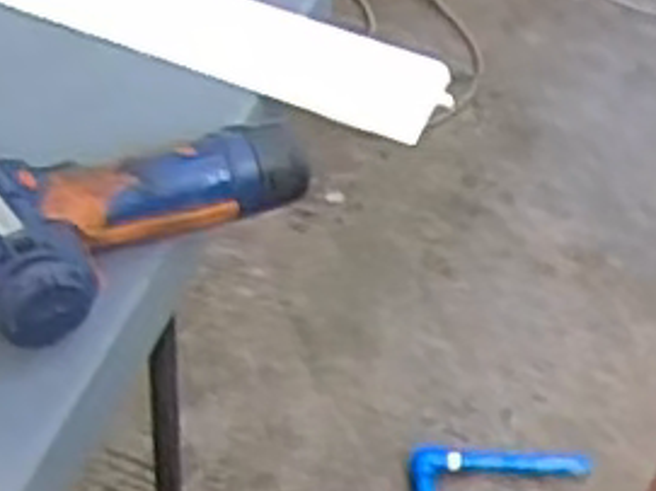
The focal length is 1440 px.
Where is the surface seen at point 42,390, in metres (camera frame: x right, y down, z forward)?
(-0.140, 0.071, 0.712)

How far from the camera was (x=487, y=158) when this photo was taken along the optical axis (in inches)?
78.71

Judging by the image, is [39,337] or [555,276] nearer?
[39,337]

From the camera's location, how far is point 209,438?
1597 millimetres

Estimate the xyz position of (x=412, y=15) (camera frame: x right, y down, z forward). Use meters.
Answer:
(0.132, -0.359, 2.235)

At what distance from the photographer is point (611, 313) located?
1864 mm

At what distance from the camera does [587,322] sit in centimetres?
184.5

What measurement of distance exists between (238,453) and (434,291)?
0.372m

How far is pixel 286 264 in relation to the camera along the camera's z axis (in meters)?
1.815

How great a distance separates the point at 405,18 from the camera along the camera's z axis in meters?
2.229

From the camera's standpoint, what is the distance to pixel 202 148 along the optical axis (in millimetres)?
764

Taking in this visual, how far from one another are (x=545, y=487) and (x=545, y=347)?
0.765 feet

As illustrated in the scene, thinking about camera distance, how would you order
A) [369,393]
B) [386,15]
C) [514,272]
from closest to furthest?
[369,393] < [514,272] < [386,15]

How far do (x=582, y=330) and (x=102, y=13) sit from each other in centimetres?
103.1

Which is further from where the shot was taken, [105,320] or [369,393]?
[369,393]

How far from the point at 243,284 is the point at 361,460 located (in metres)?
0.292

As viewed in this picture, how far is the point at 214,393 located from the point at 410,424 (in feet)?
0.746

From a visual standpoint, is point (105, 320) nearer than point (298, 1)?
Yes

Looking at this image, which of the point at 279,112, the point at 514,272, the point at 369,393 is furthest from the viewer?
the point at 514,272

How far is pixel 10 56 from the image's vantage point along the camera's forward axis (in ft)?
2.971

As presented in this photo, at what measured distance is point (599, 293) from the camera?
1894 millimetres

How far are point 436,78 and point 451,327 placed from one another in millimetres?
942

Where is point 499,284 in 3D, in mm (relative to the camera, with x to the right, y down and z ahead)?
(223, 50, 1859)
